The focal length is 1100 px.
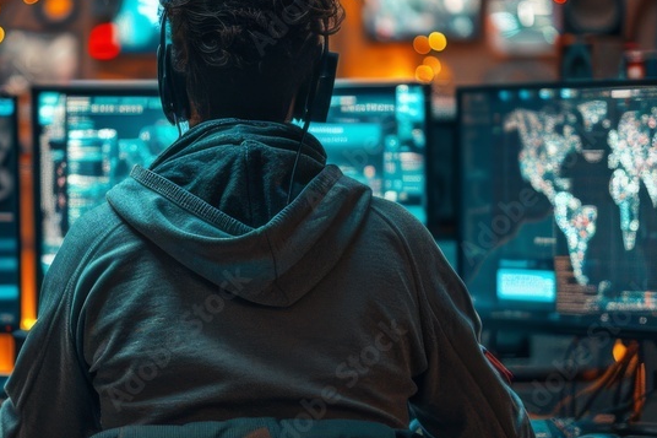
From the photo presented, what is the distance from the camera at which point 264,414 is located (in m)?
1.14

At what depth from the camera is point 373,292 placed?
1.21 metres

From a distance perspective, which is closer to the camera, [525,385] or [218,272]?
[218,272]

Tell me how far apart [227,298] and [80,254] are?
190 mm

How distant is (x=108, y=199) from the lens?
126 centimetres

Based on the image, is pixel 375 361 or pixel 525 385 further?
pixel 525 385

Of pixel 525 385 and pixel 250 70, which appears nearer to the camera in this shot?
pixel 250 70

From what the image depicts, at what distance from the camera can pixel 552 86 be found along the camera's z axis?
1.93m

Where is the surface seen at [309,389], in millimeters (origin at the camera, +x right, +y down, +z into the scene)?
(-20, 176, 1147)

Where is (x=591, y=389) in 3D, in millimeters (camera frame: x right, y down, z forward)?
(480, 312, 2073)

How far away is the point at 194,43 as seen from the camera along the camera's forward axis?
129cm

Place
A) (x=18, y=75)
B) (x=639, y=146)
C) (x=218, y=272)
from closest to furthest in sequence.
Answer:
(x=218, y=272), (x=639, y=146), (x=18, y=75)

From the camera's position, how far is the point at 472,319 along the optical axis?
133cm

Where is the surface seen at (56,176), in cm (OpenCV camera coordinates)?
(-52, -8, 206)

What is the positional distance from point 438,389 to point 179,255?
0.36 meters

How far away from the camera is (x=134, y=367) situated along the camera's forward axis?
1162mm

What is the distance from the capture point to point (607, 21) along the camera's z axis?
11.5 ft

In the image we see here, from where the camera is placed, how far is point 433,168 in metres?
2.18

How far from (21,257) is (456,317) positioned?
1.02 metres

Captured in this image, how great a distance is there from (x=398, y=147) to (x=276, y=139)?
895 millimetres

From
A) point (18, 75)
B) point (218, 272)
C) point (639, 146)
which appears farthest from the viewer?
point (18, 75)

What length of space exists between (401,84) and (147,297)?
1.04m

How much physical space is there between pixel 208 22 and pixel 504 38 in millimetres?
2399
